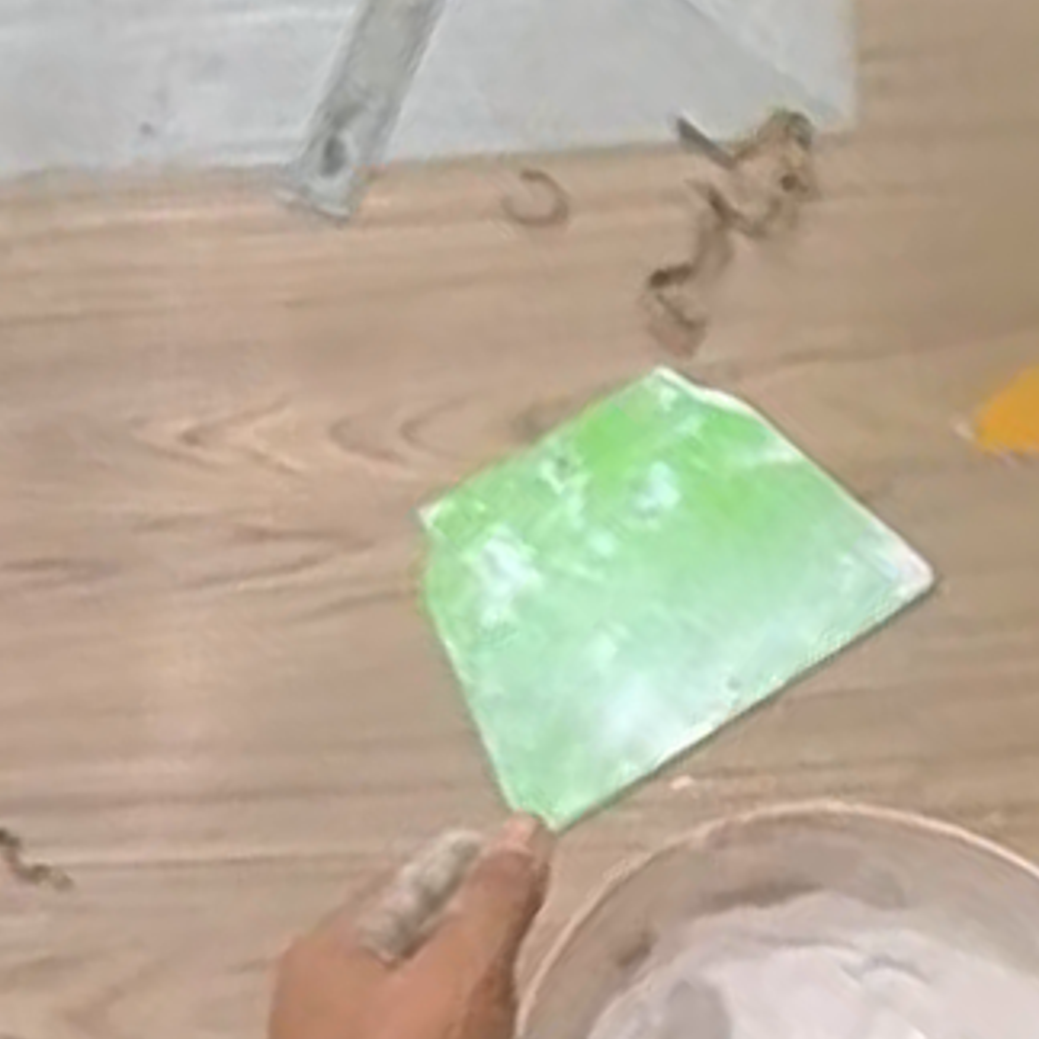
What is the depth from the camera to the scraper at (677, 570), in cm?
75.1
